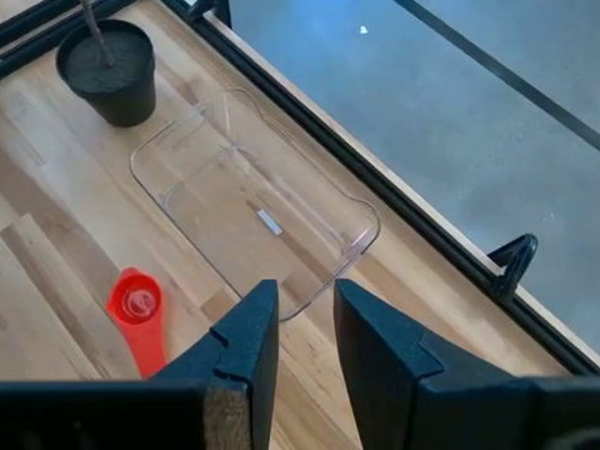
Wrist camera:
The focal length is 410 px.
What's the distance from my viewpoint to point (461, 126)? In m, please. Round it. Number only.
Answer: 1.7
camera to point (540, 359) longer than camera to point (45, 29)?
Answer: No
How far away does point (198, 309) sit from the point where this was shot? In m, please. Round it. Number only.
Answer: 0.5
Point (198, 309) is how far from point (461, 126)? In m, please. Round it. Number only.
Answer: 1.5
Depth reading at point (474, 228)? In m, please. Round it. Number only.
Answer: 1.5
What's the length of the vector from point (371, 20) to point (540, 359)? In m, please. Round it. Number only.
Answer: 1.8
